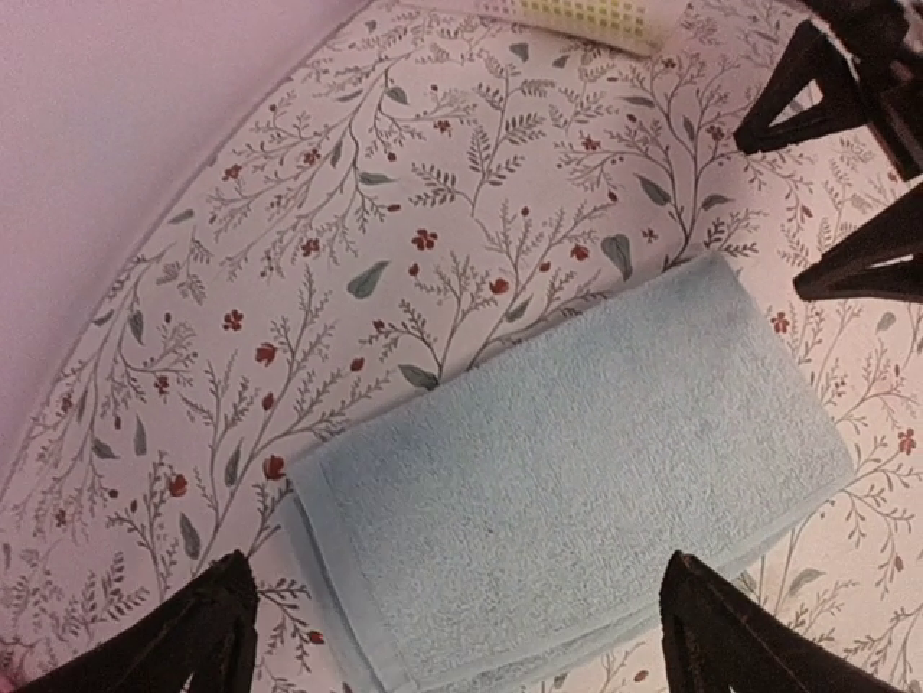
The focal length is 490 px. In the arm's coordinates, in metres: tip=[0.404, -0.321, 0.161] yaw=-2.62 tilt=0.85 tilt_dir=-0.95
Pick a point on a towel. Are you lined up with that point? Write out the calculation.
Towel: at (488, 530)
Spot straight below the gripper: (495, 558)
Offset right in the image ≈ -0.004 m
Offset up in the image ≈ 0.016 m
Image right, in the arm's axes = (cos(yaw), sin(yaw)) = (cos(-2.62), sin(-2.62)) = (-0.867, -0.498)
Image up, in the arm's axes = (-sin(yaw), cos(yaw)) = (0.498, -0.867)
Move = offset right × image right + offset up × image up = -0.004 × (-0.867, -0.498) + 0.016 × (0.498, -0.867) = (0.011, -0.012) m
Goal = tip + move = (0.404, -0.321) + (0.011, -0.012) = (0.415, -0.333) m
Length of the move = √(0.011² + (-0.012)²) = 0.016 m
Lined up (within 0.02 m)? 0.016 < 0.02, so yes
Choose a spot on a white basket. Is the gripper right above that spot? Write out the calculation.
White basket: at (629, 25)
Spot straight below the gripper: (495, 558)
Offset right in the image ≈ 0.127 m
Offset up in the image ≈ 0.375 m
Image right, in the arm's axes = (cos(yaw), sin(yaw)) = (cos(-2.62), sin(-2.62)) = (-0.867, -0.498)
Image up, in the arm's axes = (-sin(yaw), cos(yaw)) = (0.498, -0.867)
Move = offset right × image right + offset up × image up = 0.127 × (-0.867, -0.498) + 0.375 × (0.498, -0.867) = (0.077, -0.388) m
Goal = tip + move = (0.404, -0.321) + (0.077, -0.388) = (0.481, -0.709) m
Length of the move = √(0.077² + (-0.388)²) = 0.396 m
Lined up (within 0.02 m)? 0.396 ≥ 0.02, so no
